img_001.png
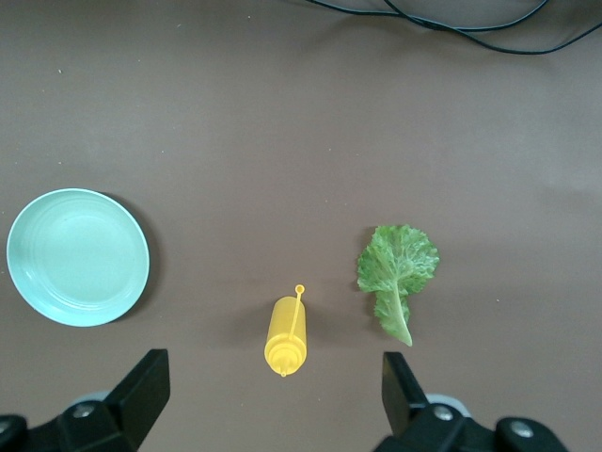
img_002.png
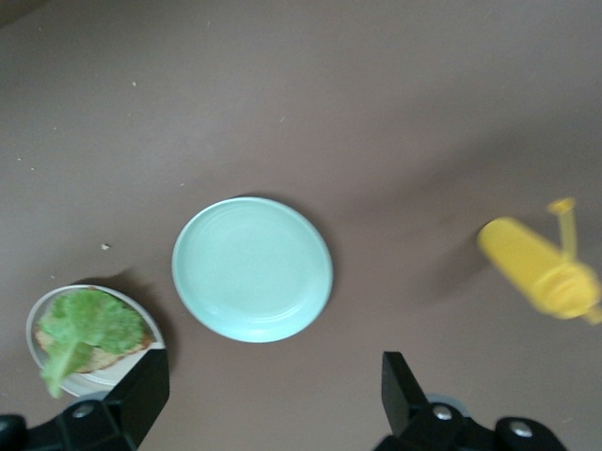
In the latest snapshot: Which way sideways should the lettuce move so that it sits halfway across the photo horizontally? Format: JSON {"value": "right"}
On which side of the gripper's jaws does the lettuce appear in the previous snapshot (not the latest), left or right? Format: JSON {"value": "right"}
